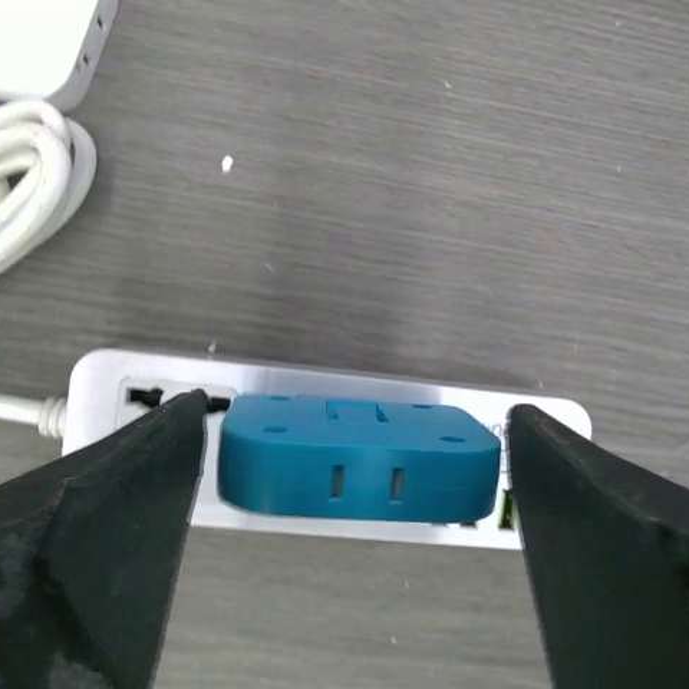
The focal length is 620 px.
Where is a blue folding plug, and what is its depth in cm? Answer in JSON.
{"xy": [323, 458], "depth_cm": 12.0}
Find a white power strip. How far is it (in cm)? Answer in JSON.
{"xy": [115, 372], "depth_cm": 17.7}
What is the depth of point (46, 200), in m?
0.16
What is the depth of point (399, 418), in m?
0.15
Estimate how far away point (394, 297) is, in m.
0.22
